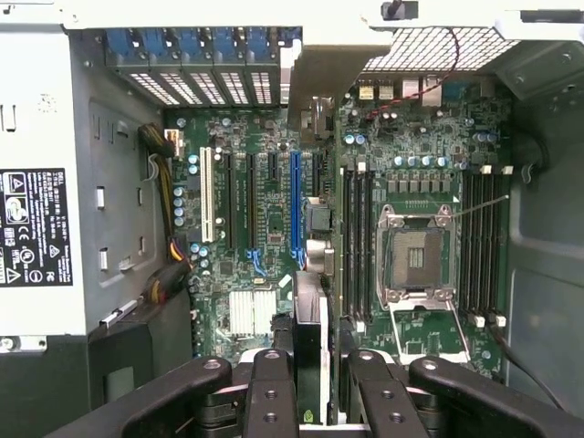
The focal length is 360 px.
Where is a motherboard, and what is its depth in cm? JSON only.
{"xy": [398, 189], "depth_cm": 33.9}
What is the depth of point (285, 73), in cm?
24.4
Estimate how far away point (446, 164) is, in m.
0.34
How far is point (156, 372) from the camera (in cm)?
24.1
